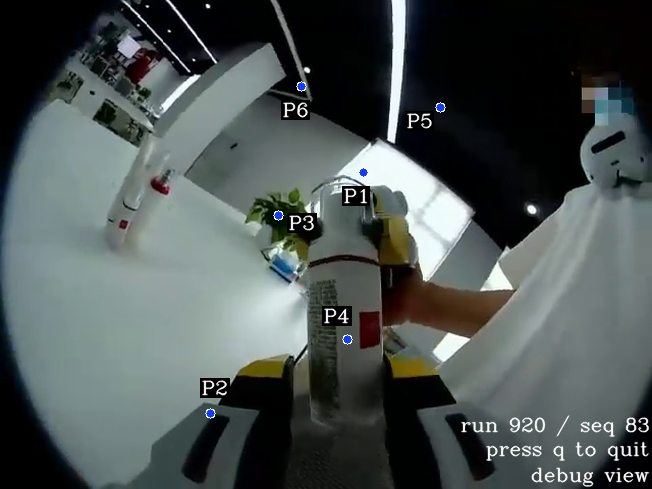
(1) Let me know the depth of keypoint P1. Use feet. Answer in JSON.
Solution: {"value_ft": 8.8}
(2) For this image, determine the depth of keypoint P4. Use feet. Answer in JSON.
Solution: {"value_ft": 0.3}
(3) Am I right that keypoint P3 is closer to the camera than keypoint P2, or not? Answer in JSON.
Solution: {"value": false}
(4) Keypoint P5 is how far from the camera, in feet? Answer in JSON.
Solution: {"value_ft": 5.6}
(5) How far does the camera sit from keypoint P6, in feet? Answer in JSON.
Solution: {"value_ft": 8.5}
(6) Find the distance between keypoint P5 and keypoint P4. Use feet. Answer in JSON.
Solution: {"value_ft": 8.4}
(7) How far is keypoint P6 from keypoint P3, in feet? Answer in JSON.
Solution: {"value_ft": 9.5}
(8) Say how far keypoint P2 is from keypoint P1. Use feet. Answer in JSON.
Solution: {"value_ft": 9.6}
